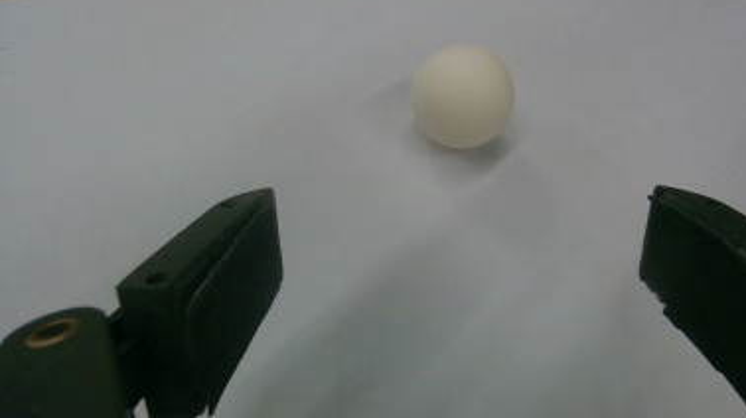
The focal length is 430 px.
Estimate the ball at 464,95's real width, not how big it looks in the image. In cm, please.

About 3.8 centimetres.

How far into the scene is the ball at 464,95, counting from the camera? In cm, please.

About 15.2 centimetres.

